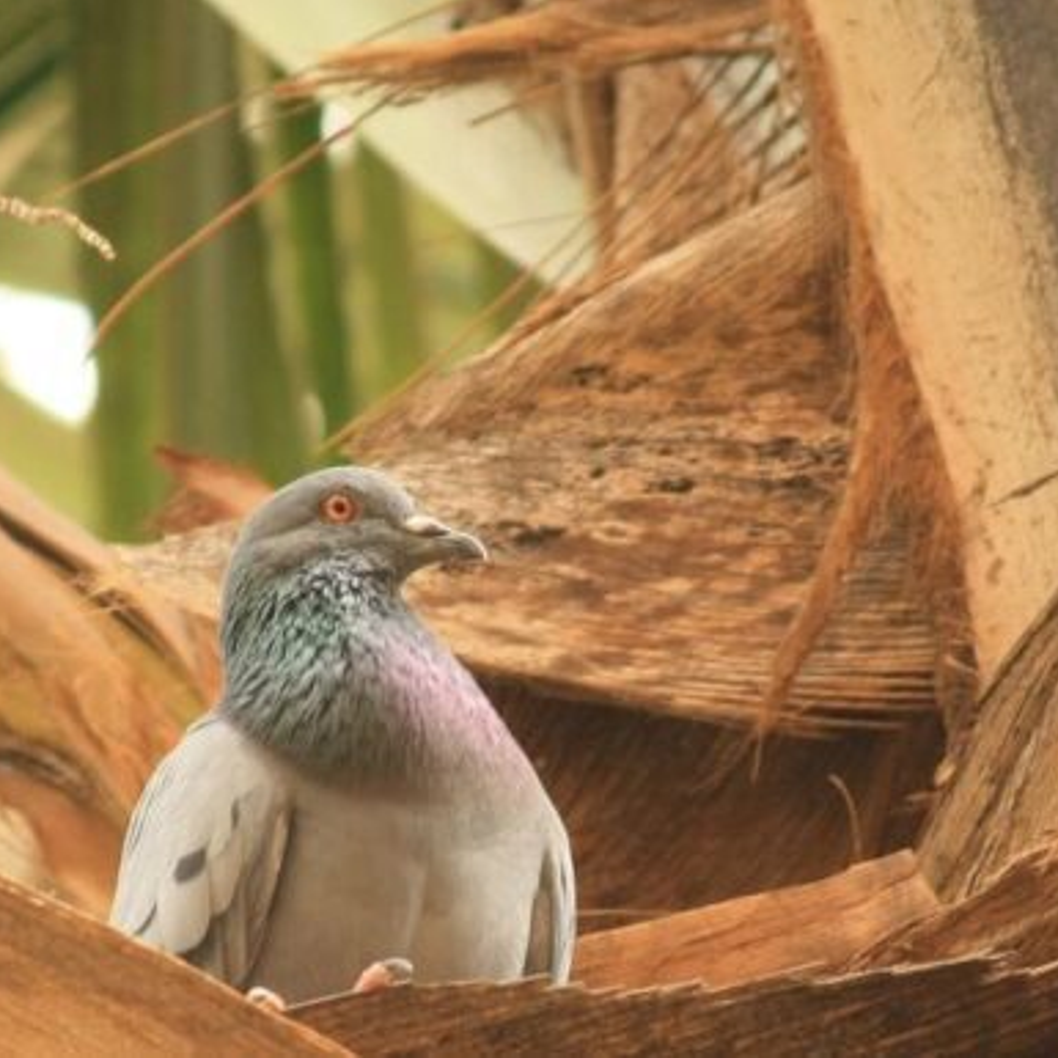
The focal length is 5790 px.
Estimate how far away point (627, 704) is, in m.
1.570
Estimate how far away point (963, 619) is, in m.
1.525
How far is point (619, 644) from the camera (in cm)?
155.6
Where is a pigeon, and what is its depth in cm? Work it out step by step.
Location: (344, 779)
Endpoints: (317, 474), (366, 985)
Size in the image = √((366 - 317)² + (985 - 474)²) = 513 px
Physical size ≈ 13.2 cm
Depth = focal length · physical size / size in the image = 5790 · 13.2 / 513 = 149.0 cm
